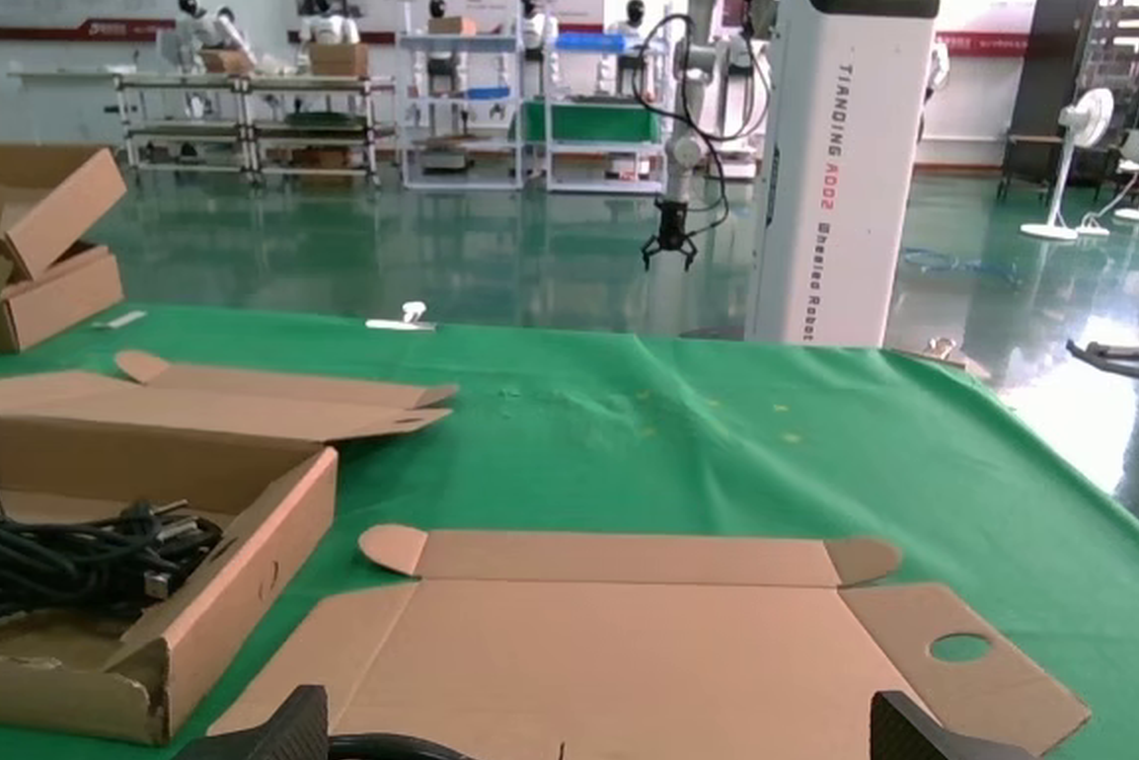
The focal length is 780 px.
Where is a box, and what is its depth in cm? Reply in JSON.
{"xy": [703, 674], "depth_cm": 34.3}
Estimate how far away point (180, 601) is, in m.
0.34
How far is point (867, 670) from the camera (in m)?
0.35
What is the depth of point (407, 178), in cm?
426.6
